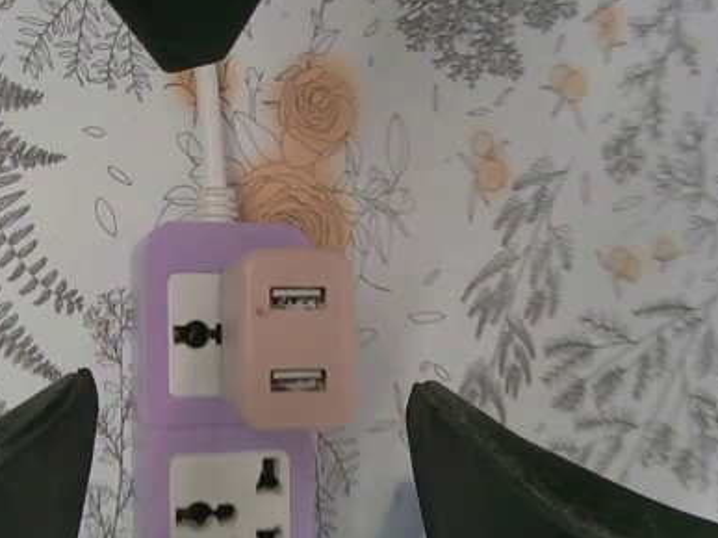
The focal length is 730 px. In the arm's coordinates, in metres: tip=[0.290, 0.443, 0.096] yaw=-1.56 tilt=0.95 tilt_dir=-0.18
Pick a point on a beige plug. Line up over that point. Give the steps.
Beige plug: pixel (288, 344)
Spot straight below the gripper: (240, 391)
Error right in the picture ≈ 0.009 m
Error up in the picture ≈ 0.010 m
Picture right, in the arm's axes = (cos(yaw), sin(yaw)) = (cos(-1.56), sin(-1.56)) = (0.011, -1.000)
Picture up, in the arm's axes = (-sin(yaw), cos(yaw)) = (1.000, 0.011)
Move = error right * picture right + error up * picture up = 0.009 * (0.011, -1.000) + 0.010 * (1.000, 0.011) = (0.010, -0.009) m
New position = tip + move = (0.290, 0.443) + (0.010, -0.009) = (0.300, 0.434) m
Distance to move = sqrt(0.010^2 + (-0.009)^2) = 0.013 m
Already lined up (within 0.02 m)? 0.013 < 0.02, so yes
